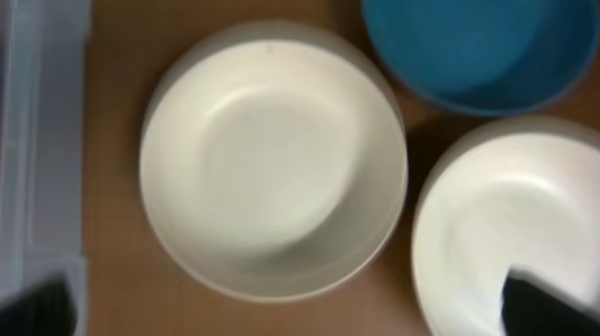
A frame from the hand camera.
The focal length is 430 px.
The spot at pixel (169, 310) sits 0.34 m from the camera.
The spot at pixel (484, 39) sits 0.41 m from the camera.
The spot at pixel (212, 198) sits 0.36 m from the camera.
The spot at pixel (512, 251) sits 0.37 m from the camera.
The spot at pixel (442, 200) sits 0.36 m from the camera.
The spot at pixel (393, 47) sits 0.40 m from the camera.
